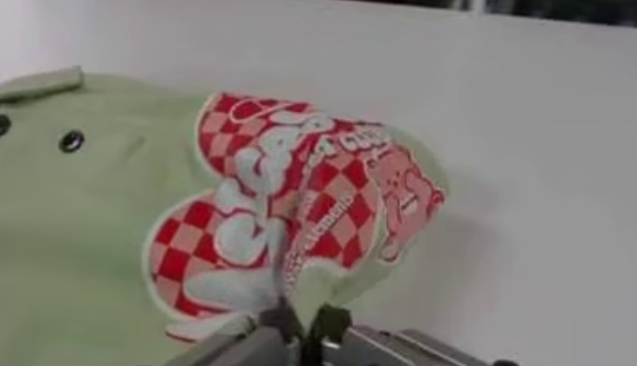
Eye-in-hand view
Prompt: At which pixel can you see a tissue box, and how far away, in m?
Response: can't see any tissue box

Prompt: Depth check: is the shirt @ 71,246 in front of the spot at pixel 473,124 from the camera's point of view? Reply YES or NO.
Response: YES

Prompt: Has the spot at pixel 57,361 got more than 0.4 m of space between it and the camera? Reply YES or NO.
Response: NO

